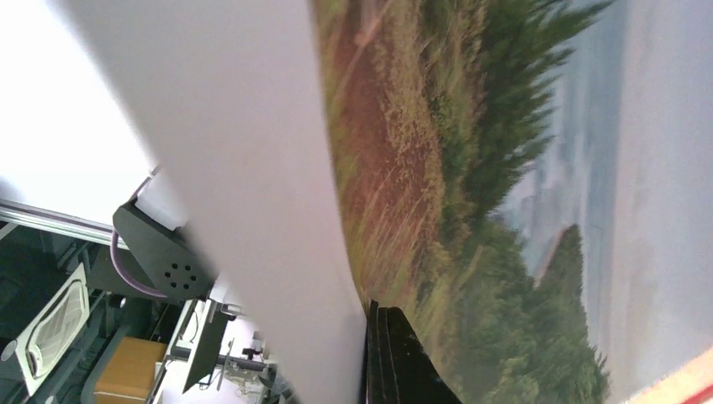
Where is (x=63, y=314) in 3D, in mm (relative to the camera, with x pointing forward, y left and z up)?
(3433, 2832, -1047)

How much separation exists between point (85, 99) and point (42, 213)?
31.2 cm

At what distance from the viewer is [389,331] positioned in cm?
7.7

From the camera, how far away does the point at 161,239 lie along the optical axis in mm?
380

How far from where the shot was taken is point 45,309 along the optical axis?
3.239 m

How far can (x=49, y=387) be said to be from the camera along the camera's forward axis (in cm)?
359.2

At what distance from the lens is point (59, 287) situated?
339.9cm

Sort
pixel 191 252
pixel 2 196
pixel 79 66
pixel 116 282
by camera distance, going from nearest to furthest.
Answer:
pixel 191 252
pixel 79 66
pixel 2 196
pixel 116 282

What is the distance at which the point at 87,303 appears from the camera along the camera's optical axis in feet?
12.393

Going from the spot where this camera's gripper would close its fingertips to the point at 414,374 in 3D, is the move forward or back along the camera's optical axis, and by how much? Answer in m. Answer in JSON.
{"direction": "back", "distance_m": 0.036}

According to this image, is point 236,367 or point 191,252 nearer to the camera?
point 191,252

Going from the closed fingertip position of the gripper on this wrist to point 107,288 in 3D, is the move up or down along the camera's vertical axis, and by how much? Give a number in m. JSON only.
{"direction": "down", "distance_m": 0.172}

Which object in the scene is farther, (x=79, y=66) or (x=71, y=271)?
(x=71, y=271)

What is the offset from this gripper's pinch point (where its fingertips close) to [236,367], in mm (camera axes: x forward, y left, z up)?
(3043, 1064, -1382)

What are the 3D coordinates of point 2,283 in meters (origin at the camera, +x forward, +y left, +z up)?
(2.883, 2.859, -0.626)

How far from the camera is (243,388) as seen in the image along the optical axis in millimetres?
2996

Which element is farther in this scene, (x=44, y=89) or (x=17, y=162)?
(x=17, y=162)

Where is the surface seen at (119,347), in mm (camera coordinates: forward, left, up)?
(4213, 2810, -1671)

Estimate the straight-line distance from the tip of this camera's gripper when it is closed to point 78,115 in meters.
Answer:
0.740

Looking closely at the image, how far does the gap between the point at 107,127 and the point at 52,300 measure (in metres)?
3.718

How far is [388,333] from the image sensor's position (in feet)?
0.249

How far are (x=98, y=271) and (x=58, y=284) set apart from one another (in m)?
3.389

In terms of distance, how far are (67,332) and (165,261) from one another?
430.5 cm

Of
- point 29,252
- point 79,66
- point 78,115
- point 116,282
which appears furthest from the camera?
point 29,252

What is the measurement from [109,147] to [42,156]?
0.133 m

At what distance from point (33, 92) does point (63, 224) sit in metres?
0.289

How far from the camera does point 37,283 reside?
318.6cm
